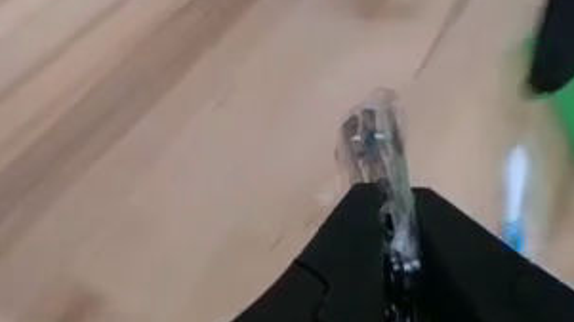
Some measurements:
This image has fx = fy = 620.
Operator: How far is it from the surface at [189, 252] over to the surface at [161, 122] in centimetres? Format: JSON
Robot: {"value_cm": 6.6}
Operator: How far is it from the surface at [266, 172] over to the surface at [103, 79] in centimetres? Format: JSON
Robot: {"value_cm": 9.4}
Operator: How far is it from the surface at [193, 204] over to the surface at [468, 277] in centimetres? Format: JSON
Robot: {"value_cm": 24.3}
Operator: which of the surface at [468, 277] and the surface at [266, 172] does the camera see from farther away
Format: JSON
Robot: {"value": "surface at [266, 172]"}
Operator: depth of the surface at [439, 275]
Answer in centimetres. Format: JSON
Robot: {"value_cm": 7.6}
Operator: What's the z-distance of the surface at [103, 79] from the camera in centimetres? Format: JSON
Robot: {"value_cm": 30.9}
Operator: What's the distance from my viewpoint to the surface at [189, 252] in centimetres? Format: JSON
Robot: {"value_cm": 29.5}
